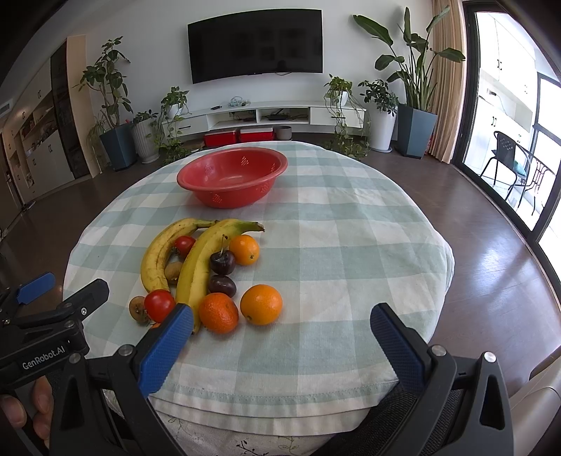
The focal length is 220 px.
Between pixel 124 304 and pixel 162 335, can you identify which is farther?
pixel 124 304

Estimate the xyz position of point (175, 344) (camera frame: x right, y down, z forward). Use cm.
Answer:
(-4.8, 4.6, 8.2)

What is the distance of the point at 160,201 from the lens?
1.262 feet

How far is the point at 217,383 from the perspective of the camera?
0.500 feet

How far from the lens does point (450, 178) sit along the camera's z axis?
1581 mm

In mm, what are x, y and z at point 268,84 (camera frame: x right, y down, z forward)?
(-129, -1645, 1777)

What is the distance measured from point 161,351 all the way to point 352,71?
2.451 meters

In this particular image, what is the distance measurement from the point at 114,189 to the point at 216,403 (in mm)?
2308

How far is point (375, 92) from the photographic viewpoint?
4.999 ft

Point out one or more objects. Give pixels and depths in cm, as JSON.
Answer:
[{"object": "orange", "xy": [261, 303], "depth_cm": 18.5}, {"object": "dark cherries", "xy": [222, 263], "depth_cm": 22.4}, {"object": "red bowl", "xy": [231, 177], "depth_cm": 43.1}, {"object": "bench", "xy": [351, 246], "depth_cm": 27.6}]

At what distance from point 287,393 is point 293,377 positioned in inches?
0.66

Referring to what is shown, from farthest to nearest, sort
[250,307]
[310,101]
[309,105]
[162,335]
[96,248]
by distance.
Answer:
[310,101]
[309,105]
[96,248]
[250,307]
[162,335]

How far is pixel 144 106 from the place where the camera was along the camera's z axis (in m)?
1.717

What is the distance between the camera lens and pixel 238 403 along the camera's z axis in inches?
5.44

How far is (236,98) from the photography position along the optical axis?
185.9 cm

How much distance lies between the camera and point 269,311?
0.185 meters

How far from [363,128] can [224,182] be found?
6.333ft

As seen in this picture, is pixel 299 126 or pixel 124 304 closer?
pixel 124 304
